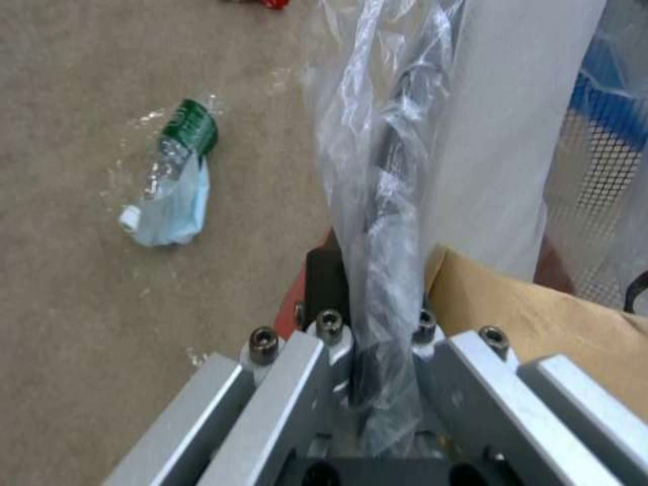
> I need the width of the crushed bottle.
Approx. 76mm
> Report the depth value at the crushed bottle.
Approx. 397mm
